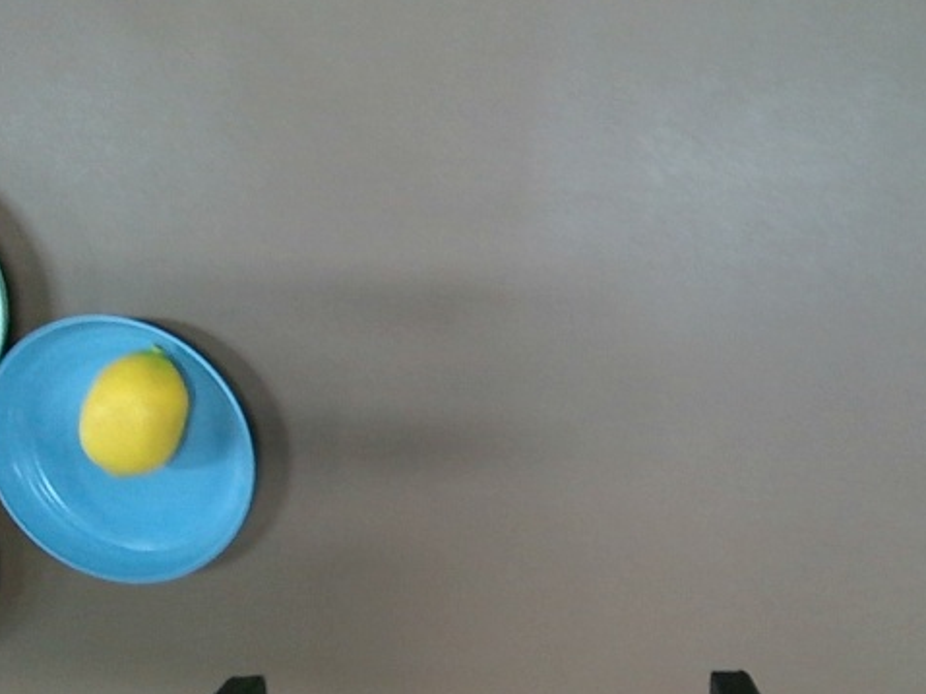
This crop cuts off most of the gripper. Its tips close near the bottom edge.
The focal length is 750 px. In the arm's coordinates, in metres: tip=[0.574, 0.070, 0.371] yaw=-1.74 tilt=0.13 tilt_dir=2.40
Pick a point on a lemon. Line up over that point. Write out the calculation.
Lemon: pixel (134, 411)
Where the gripper would land: (556, 376)
Error right in the picture: about -0.272 m
Error up in the picture: about -0.010 m
Picture right, in the arm's axes = (cos(yaw), sin(yaw)) = (cos(-1.74), sin(-1.74)) = (-0.168, -0.986)
Picture up, in the arm's axes = (-sin(yaw), cos(yaw)) = (0.986, -0.168)
Move = error right * picture right + error up * picture up = -0.272 * (-0.168, -0.986) + (-0.010) * (0.986, -0.168) = (0.036, 0.270) m
Target = tip + move = (0.574, 0.070) + (0.036, 0.270) = (0.610, 0.340) m
Distance to move = sqrt(0.036^2 + 0.270^2) = 0.272 m
Lined up before the move (within 0.02 m)? 0.272 >= 0.02, so no
